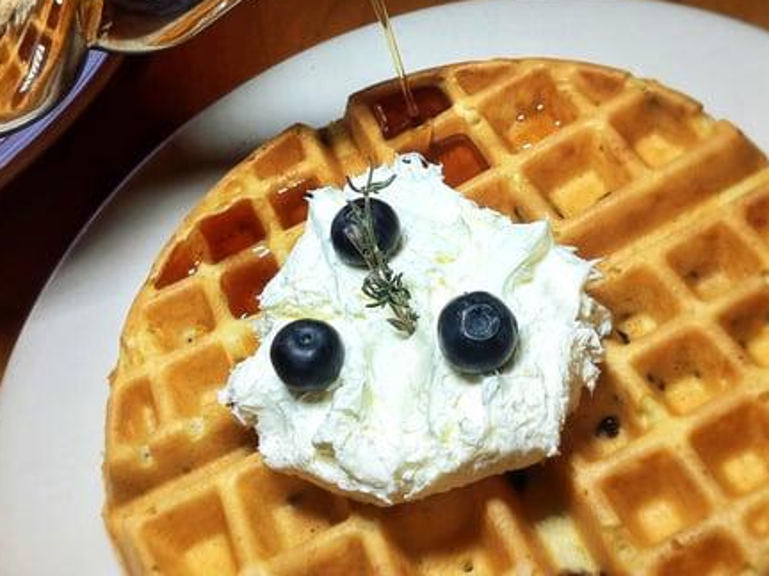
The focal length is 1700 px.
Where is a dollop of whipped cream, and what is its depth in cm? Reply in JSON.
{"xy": [412, 376], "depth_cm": 35.1}
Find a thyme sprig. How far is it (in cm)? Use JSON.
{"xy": [376, 260], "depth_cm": 35.8}
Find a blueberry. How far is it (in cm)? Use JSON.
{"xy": [477, 333], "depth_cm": 34.1}
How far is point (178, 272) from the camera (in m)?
0.415
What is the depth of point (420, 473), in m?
0.343
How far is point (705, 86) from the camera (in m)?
0.436
